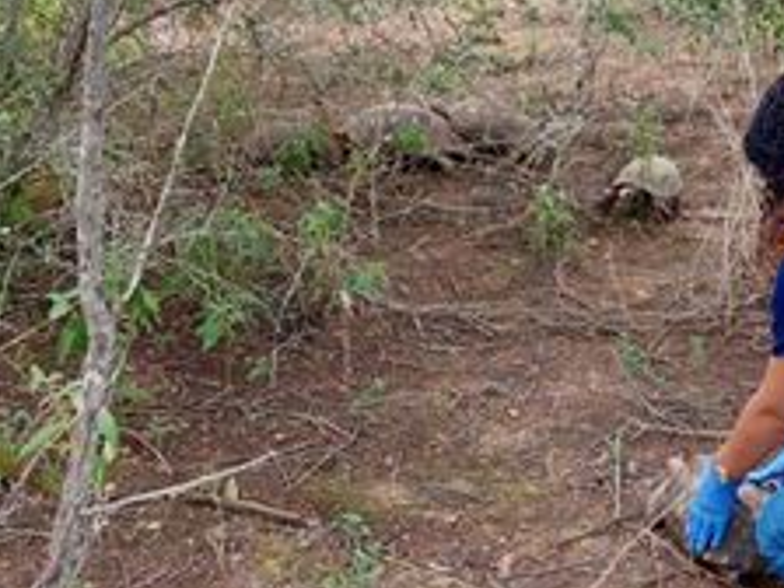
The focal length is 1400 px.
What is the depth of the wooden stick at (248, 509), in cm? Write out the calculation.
Edges: (187, 495), (312, 525)
Real span: about 26.4 cm
Span in pixels = sqrt((312 - 187)^2 + (525 - 495)^2) = 129 px
Distance from the camera = focal length * real span / span in pixels = 1400 * 26.4 / 129 = 286.5 cm
